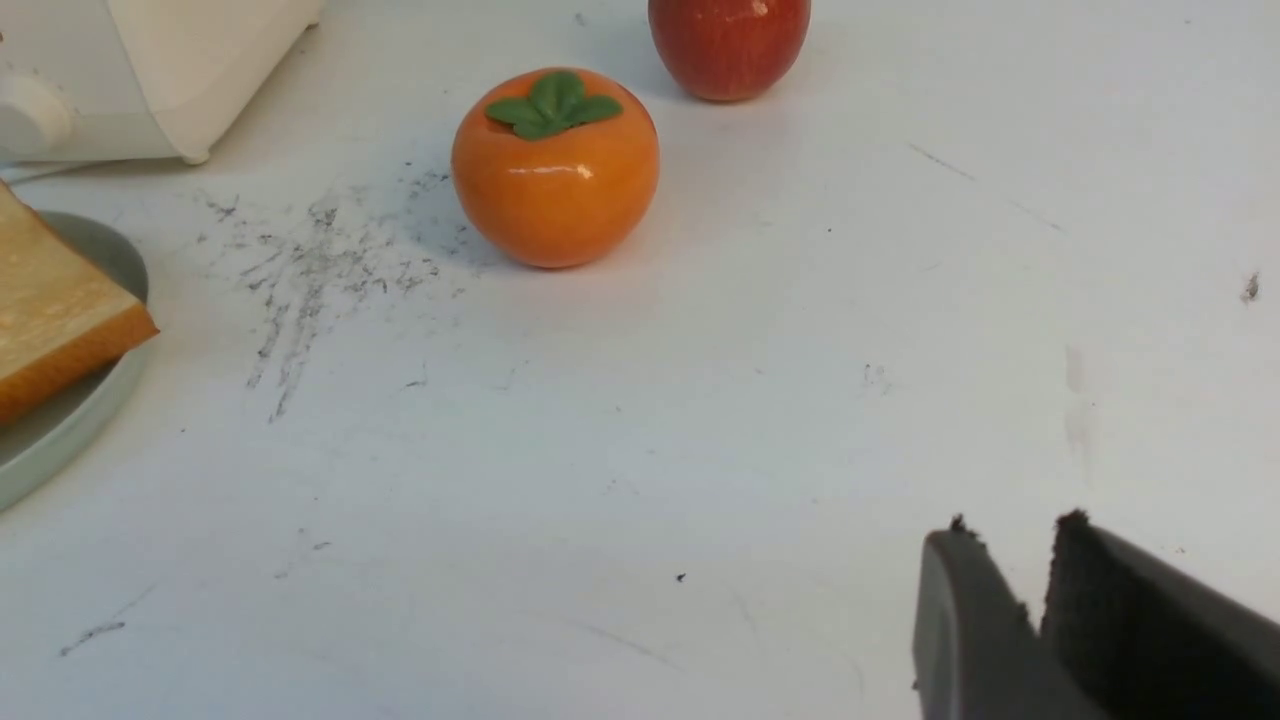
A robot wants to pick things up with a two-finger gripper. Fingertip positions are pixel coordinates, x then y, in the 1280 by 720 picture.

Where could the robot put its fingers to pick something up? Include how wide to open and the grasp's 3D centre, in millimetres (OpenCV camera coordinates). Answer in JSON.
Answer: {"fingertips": [[445, 193], [668, 167]], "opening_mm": 90, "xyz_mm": [-41, -79, 365]}

